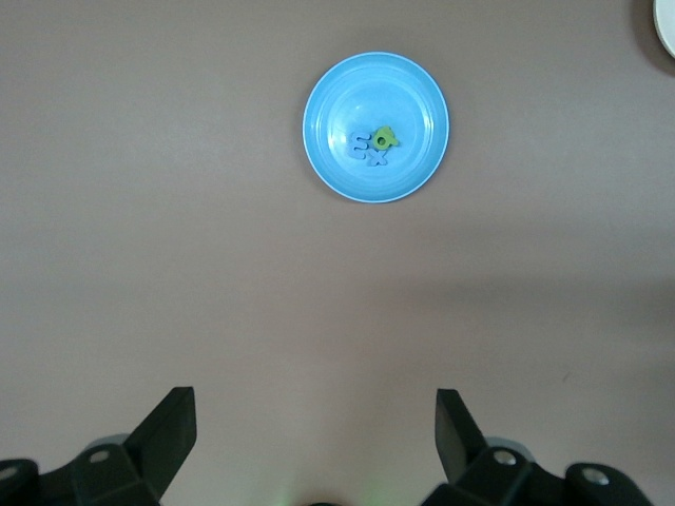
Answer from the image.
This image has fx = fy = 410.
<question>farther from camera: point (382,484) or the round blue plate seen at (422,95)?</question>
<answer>point (382,484)</answer>
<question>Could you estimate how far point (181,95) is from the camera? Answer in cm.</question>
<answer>57.8</answer>
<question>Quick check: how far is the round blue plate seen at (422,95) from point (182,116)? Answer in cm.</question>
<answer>34.0</answer>
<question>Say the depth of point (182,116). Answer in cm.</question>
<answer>58.3</answer>
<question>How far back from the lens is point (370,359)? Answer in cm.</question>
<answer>64.8</answer>
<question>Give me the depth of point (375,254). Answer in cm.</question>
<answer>61.5</answer>
